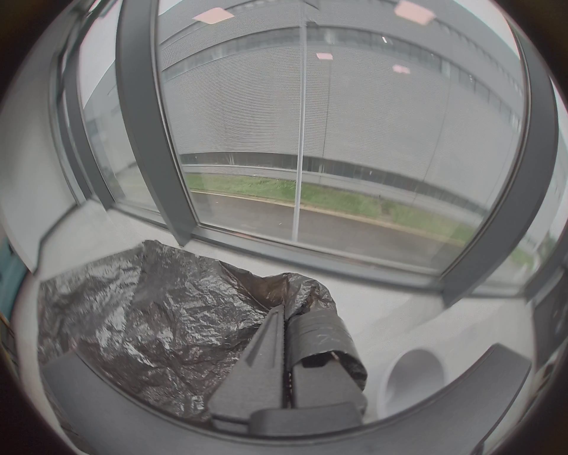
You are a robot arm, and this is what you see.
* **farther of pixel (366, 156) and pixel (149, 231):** pixel (149, 231)
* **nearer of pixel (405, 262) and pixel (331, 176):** pixel (331, 176)
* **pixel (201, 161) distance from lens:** 57cm
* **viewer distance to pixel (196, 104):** 41cm
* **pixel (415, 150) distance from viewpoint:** 34cm
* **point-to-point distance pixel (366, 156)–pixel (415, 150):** 16cm
